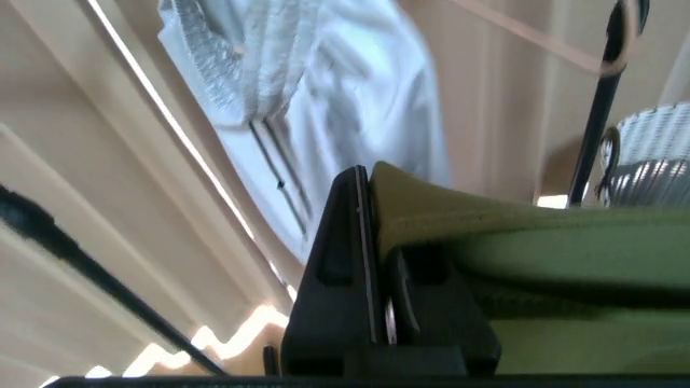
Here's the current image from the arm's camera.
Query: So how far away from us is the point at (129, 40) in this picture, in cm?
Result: About 52.5 centimeters.
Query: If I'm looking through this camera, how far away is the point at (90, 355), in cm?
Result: It's 100.8 centimeters away.
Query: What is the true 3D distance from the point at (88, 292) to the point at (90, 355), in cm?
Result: Roughly 28.3 centimeters.
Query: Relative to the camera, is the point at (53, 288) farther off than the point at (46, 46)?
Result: Yes
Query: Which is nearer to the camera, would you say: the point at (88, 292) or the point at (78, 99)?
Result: I'd say the point at (78, 99).
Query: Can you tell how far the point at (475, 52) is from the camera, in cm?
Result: 71.2 centimeters from the camera.
